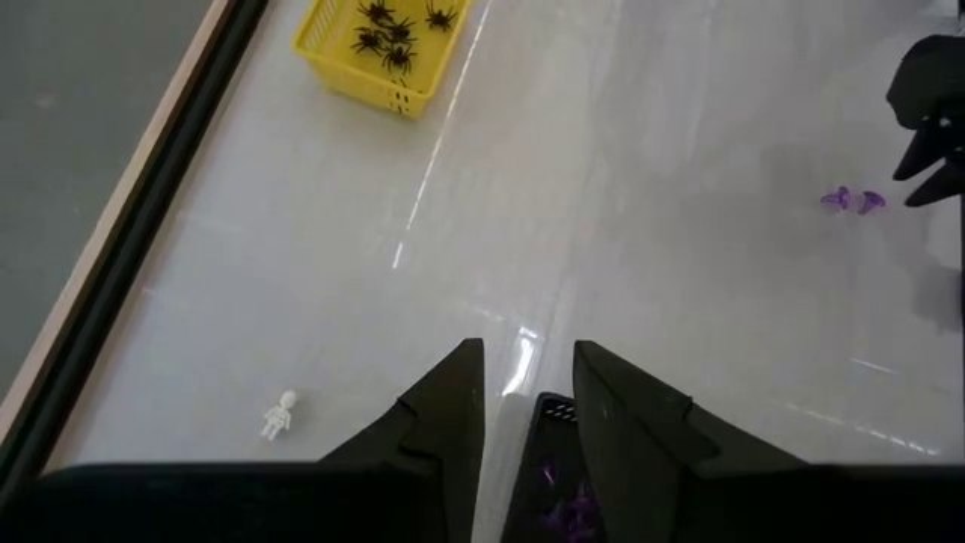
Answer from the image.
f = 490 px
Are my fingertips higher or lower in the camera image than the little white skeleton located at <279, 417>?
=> higher
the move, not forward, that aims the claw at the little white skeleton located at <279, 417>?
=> left: 161 mm; down: 160 mm
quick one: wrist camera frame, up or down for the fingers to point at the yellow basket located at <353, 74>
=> up
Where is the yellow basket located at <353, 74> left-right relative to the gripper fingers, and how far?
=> left: 115 mm
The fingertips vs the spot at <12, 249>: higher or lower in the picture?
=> lower
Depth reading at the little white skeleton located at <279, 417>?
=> 352 mm
